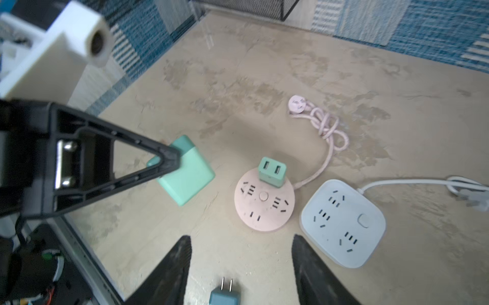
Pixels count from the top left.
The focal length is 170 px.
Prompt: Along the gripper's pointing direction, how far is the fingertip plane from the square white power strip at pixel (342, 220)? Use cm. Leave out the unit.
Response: 11.9

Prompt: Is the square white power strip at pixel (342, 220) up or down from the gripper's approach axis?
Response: down

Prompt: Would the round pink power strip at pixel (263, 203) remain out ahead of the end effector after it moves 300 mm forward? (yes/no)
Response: no

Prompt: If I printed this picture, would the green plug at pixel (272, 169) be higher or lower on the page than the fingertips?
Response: higher

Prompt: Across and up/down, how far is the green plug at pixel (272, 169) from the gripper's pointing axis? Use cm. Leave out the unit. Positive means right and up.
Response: (4.8, -5.2)

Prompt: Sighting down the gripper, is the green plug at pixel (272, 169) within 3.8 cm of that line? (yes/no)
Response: no

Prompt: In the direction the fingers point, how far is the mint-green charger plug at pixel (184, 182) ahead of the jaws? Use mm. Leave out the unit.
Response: 57

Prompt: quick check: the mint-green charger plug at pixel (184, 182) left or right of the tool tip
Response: left

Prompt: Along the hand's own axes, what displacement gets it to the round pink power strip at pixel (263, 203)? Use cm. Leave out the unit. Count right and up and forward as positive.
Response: (3.9, -11.2, 15.2)

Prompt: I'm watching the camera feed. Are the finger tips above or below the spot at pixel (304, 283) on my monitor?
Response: above

